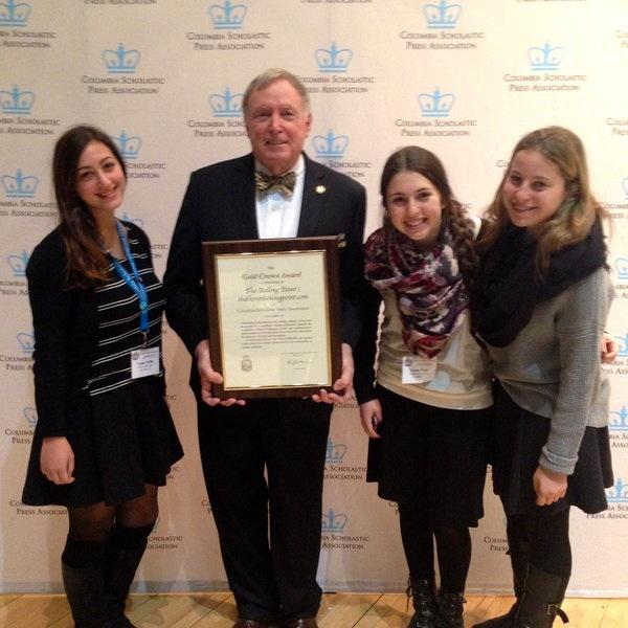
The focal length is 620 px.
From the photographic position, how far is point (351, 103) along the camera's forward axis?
238cm

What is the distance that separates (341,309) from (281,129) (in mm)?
580

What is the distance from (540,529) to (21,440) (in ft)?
6.78

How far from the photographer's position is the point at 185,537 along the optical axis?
271 cm

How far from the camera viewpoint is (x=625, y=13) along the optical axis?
2279mm

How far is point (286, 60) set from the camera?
2.37 meters

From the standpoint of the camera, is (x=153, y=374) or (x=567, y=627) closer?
(x=153, y=374)

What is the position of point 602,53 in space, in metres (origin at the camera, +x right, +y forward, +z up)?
(1.07, 2.31, 0.96)

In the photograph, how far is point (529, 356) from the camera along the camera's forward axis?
70.1 inches

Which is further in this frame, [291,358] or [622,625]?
[622,625]

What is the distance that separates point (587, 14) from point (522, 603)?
6.82ft

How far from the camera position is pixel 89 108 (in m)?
2.43

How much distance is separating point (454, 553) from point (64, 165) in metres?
1.71

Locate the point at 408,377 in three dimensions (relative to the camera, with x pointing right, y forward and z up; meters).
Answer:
(0.29, 1.88, -0.19)

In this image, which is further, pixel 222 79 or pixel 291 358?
pixel 222 79

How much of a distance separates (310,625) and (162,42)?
7.31 feet

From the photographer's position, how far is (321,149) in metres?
2.43

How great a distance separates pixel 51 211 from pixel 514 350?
1.86 m

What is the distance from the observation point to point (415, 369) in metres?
1.88

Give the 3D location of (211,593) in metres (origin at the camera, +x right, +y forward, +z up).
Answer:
(-0.44, 2.67, -1.20)

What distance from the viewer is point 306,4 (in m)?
2.32
